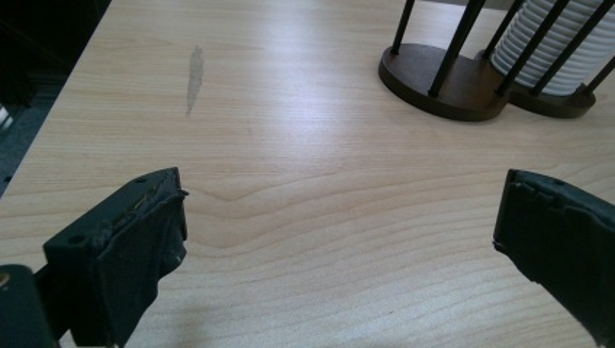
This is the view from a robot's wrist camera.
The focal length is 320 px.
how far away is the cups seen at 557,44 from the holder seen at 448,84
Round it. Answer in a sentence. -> The vector from the holder seen at 448,84 to the cups seen at 557,44 has a length of 9 cm.
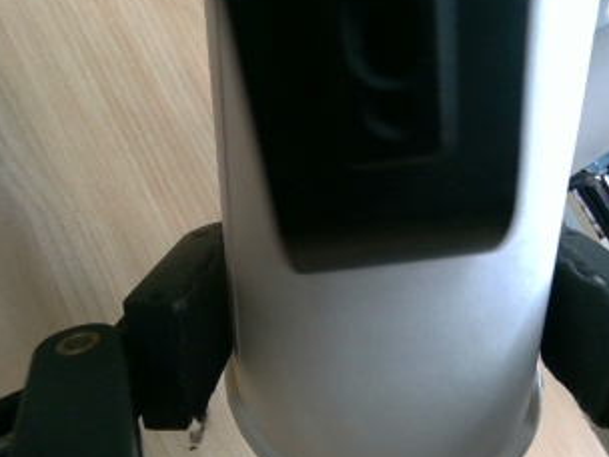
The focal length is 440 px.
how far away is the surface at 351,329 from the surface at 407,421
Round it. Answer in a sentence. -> The vector from the surface at 407,421 to the surface at 351,329 has a length of 2 cm.
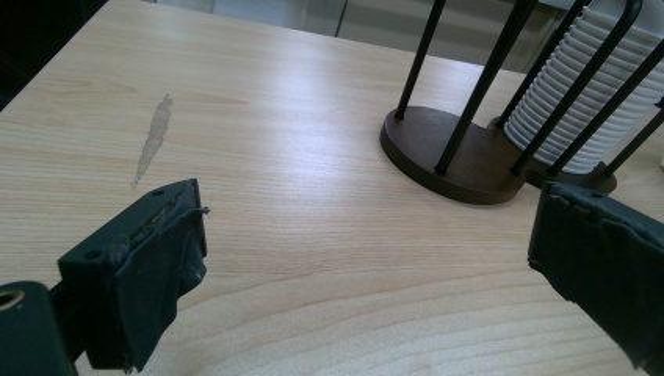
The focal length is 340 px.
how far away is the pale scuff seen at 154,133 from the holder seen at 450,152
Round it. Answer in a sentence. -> The vector from the holder seen at 450,152 to the pale scuff seen at 154,133 has a length of 18 cm.
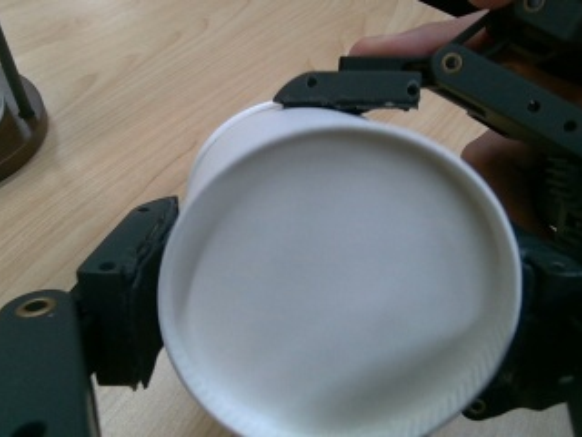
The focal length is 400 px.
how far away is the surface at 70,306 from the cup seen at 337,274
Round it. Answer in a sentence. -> The vector from the cup seen at 337,274 to the surface at 70,306 has a length of 5 cm.
